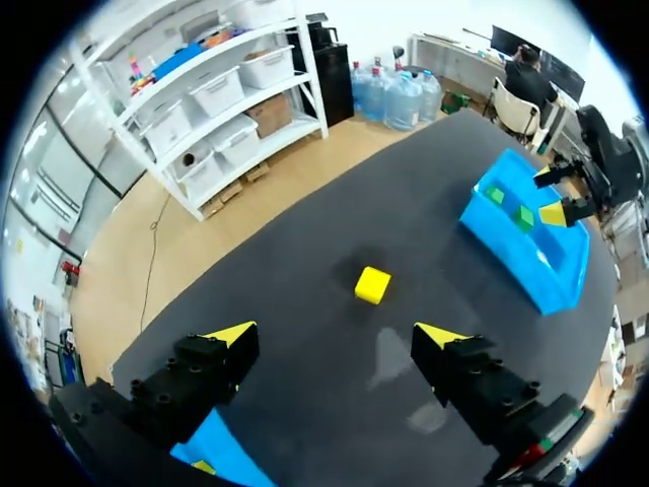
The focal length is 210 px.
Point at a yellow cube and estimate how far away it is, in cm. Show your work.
Position in the image: (372, 283)
Edges: (366, 299), (378, 270)
Apparent size = √((378 − 366)² + (299 − 270)²) = 31 px
Real size ≈ 3.5 cm
Distance from the camera = focal length × real size ÷ apparent size = 210 × 3.5 ÷ 31 = 23.7 cm
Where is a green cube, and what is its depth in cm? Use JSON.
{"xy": [494, 193], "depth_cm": 25.7}
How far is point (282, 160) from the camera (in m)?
1.427
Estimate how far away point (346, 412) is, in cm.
19.6
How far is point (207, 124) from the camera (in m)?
0.871
